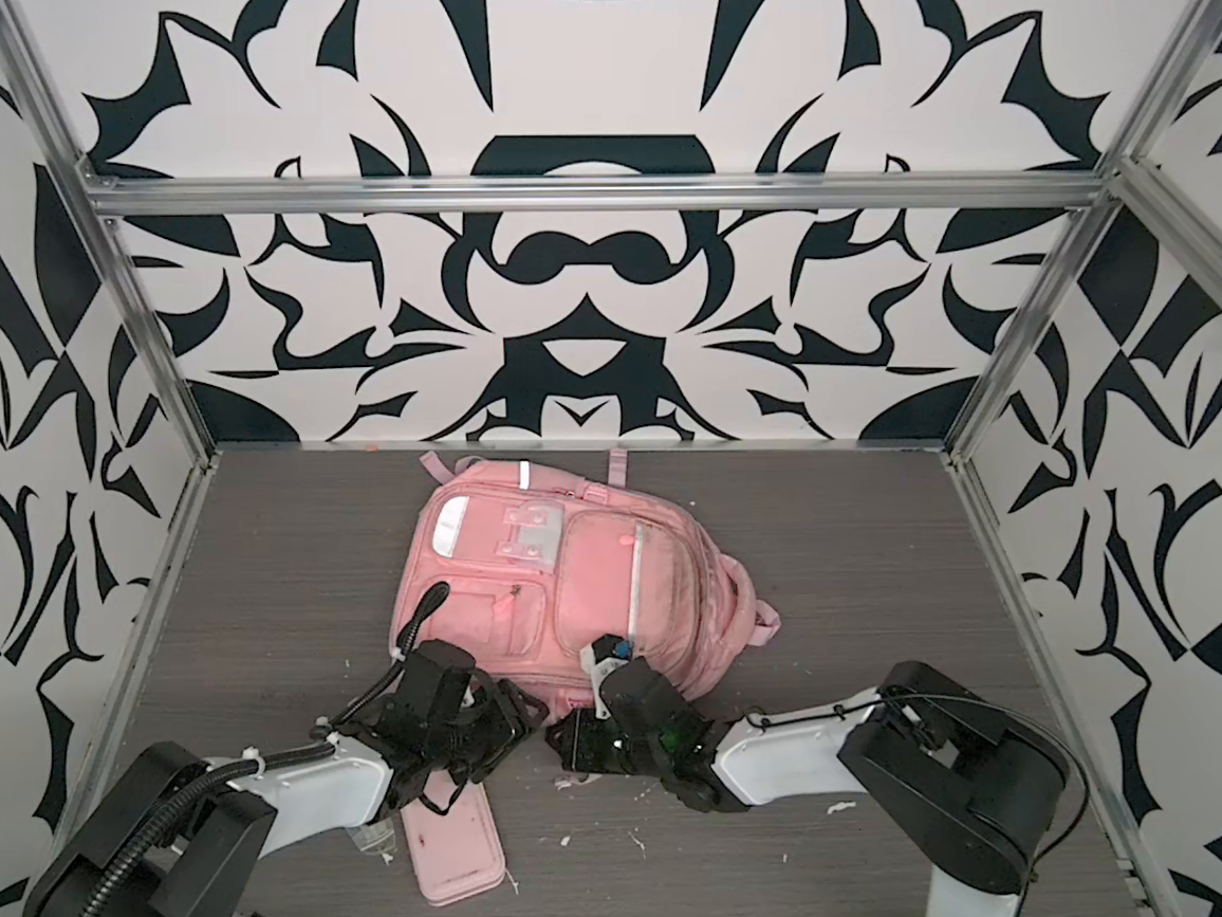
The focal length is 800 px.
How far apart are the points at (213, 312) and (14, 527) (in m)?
0.40
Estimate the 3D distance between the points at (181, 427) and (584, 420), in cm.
61.3
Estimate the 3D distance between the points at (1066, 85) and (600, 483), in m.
0.71
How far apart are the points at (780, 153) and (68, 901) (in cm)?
98.0
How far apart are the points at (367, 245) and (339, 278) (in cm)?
6.4
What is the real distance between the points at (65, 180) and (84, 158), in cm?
3.4
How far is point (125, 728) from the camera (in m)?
0.97
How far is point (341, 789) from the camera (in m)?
0.60
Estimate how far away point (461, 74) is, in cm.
86.7
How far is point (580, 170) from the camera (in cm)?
95.4
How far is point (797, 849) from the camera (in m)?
0.86
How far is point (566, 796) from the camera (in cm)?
89.5
